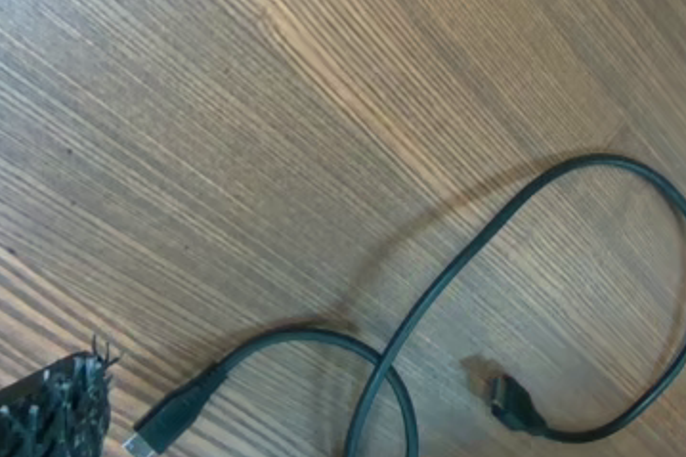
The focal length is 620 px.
the small plug at (513,408) sideways distance from gripper (inches; use signs: + is left):
-2.1
Fingers up or down in cam image for the small plug at (513,408):
down
depth to the small plug at (513,408) (inches):
12.8
